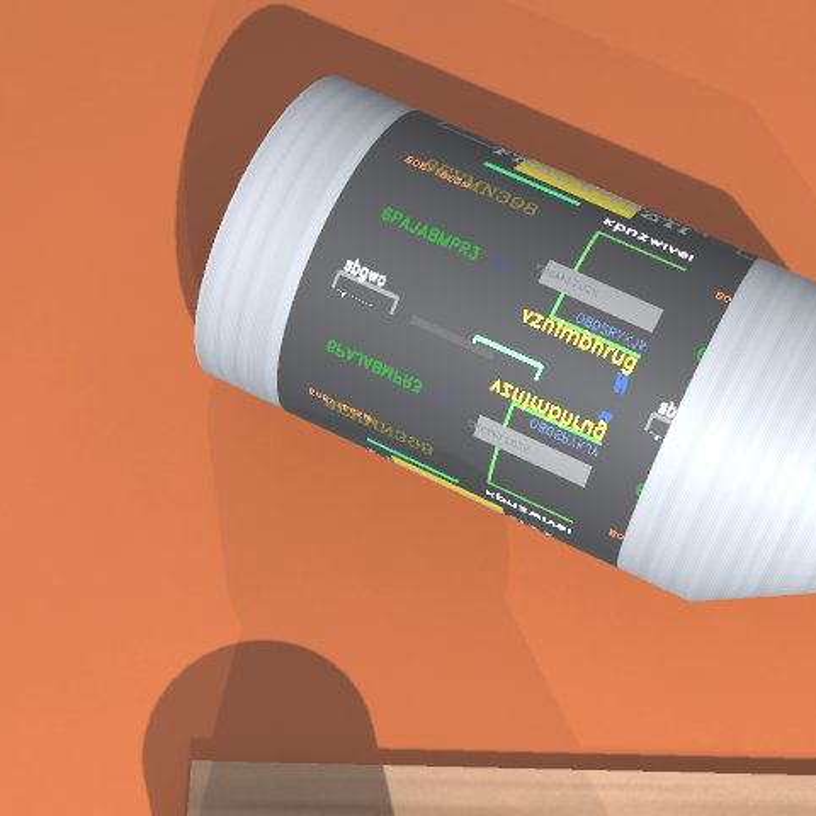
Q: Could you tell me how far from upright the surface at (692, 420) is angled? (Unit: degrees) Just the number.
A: 59
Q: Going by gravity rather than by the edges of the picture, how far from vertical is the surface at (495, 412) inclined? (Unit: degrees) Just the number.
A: 37
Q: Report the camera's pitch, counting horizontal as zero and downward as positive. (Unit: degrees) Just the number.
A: 63
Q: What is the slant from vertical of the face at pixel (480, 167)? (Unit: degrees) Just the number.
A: 66
